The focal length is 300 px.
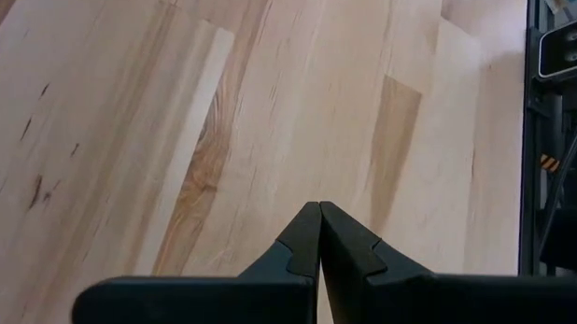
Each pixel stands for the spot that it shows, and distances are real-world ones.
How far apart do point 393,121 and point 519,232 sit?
12.9 cm

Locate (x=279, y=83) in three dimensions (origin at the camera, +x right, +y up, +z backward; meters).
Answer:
(-0.005, 0.043, -0.166)

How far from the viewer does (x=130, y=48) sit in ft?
0.465

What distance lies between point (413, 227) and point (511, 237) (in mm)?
89

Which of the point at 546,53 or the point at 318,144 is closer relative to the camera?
the point at 318,144

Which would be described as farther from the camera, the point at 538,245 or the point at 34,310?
the point at 538,245

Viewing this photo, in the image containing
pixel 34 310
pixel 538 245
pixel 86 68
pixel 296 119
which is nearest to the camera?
pixel 34 310

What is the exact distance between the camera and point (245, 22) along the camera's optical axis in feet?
0.541

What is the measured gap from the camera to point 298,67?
0.564 ft

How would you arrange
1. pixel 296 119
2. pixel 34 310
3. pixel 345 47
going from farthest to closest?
pixel 345 47
pixel 296 119
pixel 34 310

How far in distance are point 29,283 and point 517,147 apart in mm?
304

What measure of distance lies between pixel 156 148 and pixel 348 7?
0.479 ft

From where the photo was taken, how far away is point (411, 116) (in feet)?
0.642

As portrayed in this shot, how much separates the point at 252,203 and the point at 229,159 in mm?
24

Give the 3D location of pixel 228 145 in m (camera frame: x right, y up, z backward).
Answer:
(-0.030, 0.008, -0.150)

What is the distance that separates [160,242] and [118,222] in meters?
0.019

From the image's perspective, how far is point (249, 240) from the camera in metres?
0.146

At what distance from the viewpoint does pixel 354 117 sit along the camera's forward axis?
0.590 feet

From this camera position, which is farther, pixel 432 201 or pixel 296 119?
pixel 432 201

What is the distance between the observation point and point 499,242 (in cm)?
20.5

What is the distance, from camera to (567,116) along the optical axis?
219 millimetres

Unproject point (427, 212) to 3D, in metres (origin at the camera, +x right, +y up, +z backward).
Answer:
(0.087, -0.032, -0.187)

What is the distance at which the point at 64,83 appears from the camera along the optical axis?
0.426 feet
